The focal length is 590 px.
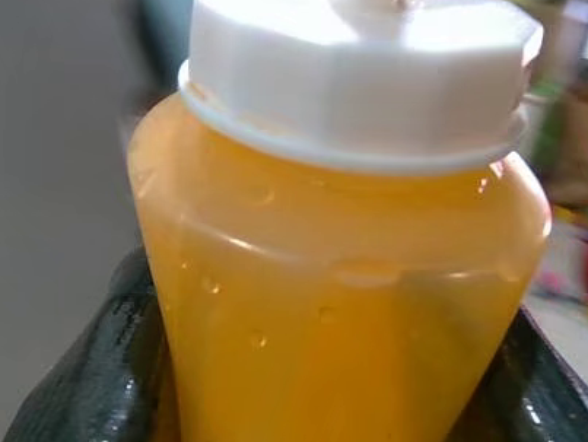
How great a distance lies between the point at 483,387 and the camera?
66 millimetres

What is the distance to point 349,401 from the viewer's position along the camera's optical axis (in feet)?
0.197

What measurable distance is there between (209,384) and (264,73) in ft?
0.107

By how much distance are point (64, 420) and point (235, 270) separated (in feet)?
0.072

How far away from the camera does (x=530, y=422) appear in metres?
0.059

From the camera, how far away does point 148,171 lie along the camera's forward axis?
60mm

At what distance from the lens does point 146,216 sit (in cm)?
5.9

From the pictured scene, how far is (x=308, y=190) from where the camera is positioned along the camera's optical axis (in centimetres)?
5.7

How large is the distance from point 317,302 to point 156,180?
0.80 inches

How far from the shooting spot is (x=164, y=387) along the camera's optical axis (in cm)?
6.2

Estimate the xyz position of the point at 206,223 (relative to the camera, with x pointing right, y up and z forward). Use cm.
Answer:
(-0.8, 0.0, 5.5)

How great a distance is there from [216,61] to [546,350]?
46 mm

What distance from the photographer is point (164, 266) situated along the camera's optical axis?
5.9 cm

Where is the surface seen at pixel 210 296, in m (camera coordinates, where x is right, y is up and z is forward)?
(-0.008, -0.007, 0.057)

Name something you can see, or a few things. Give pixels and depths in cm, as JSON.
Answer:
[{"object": "orange squeeze bottle", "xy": [331, 336], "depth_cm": 5.6}]
